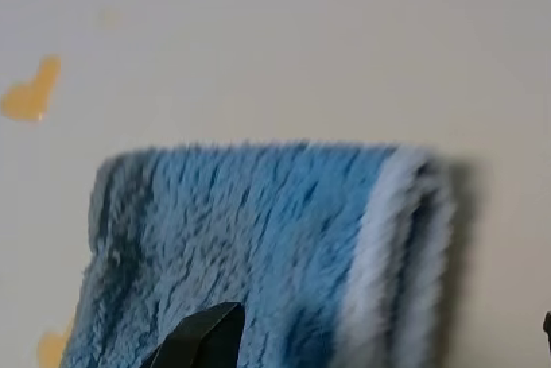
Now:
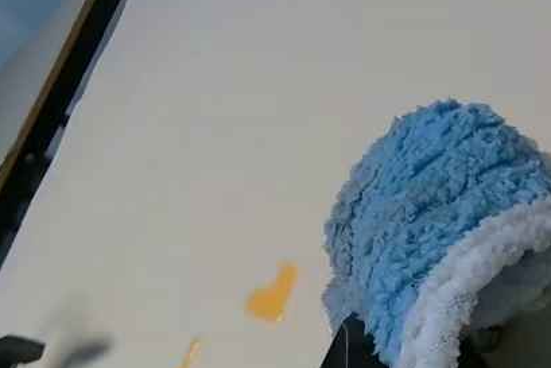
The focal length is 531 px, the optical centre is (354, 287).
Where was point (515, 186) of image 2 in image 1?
moved
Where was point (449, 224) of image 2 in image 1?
moved
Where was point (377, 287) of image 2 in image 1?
moved
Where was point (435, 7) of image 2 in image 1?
out of view
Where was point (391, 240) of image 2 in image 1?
moved
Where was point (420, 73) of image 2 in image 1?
out of view
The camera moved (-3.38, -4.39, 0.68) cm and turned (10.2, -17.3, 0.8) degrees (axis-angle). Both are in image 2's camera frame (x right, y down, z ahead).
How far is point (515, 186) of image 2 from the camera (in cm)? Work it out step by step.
Same point in image 1: it moved, so can't triangulate
Depth ≈ 10.7 cm
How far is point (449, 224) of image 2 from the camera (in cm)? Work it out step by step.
Same point in image 1: it moved, so can't triangulate
Depth ≈ 10.5 cm
